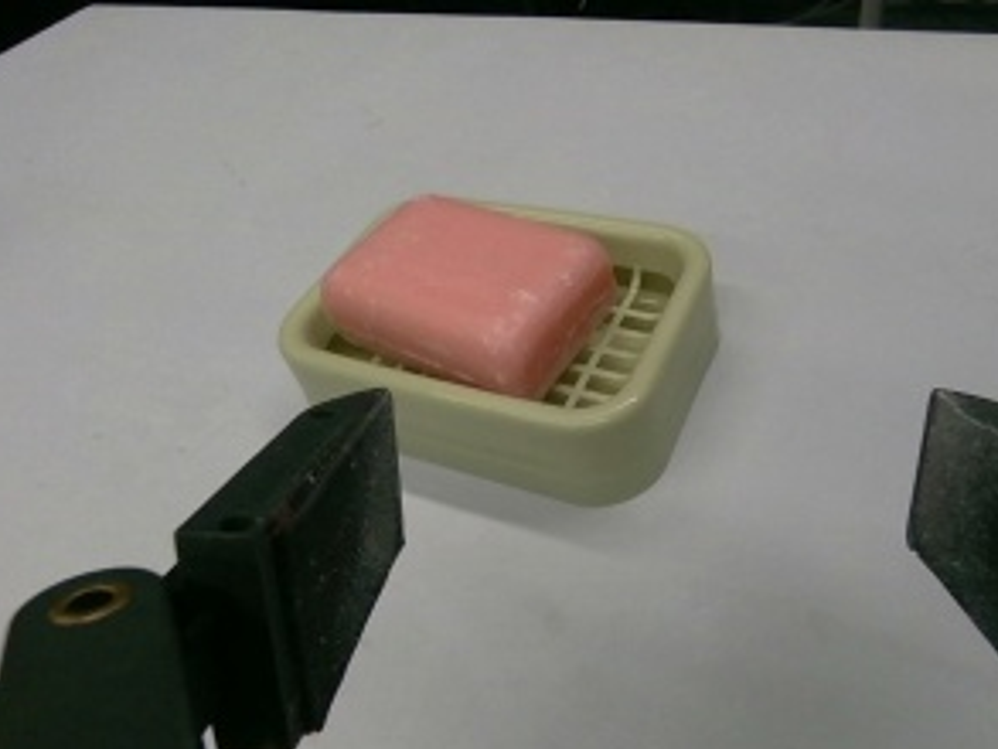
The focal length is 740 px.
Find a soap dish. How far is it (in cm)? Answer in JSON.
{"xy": [577, 444], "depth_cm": 18.8}
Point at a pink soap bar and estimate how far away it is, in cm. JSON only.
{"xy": [468, 291], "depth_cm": 20.4}
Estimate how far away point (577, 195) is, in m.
0.30
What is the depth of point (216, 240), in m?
0.33
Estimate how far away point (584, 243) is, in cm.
21.0
